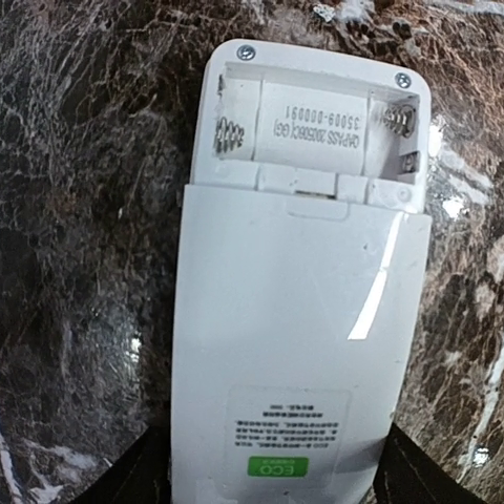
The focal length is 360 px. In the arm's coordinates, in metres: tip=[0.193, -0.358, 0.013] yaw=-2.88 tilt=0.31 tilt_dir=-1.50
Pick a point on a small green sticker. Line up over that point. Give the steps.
Small green sticker: at (261, 466)
Spot straight below the gripper: (271, 444)
Error right in the image: about -0.004 m
Error up in the image: about 0.004 m
Image right, in the arm's axes = (cos(yaw), sin(yaw)) = (cos(-2.88), sin(-2.88)) = (-0.966, -0.259)
Image up, in the arm's axes = (-sin(yaw), cos(yaw)) = (0.259, -0.966)
Move = error right * image right + error up * image up = -0.004 * (-0.966, -0.259) + 0.004 * (0.259, -0.966) = (0.005, -0.003) m
Goal = tip + move = (0.193, -0.358) + (0.005, -0.003) = (0.198, -0.361) m
Distance to move = sqrt(0.005^2 + (-0.003)^2) = 0.006 m
Lined up to begin with (within 0.02 m)? 0.006 < 0.02, so yes
